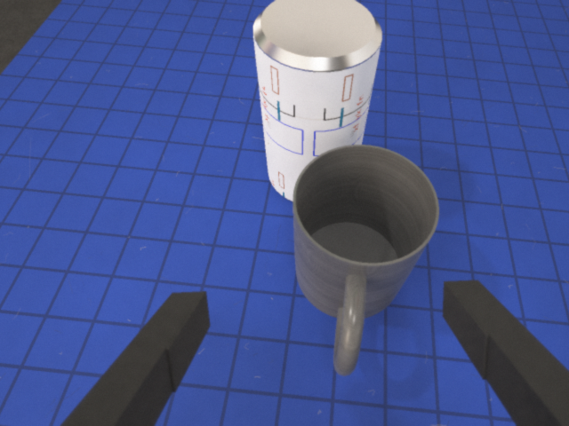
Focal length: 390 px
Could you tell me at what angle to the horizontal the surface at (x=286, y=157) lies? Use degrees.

90°

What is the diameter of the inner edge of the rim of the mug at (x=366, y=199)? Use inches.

2.7 inches

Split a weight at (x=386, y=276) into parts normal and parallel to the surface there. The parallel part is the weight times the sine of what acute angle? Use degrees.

90°

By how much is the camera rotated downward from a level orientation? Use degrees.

57°

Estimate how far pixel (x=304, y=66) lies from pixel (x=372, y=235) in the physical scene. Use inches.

5.1 inches

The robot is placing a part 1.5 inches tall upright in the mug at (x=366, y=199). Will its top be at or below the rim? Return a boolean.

true

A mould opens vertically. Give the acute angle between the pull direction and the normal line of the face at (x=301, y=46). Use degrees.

0°

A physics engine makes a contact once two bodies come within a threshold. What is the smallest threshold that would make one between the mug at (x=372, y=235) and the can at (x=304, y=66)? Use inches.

0.6 inches

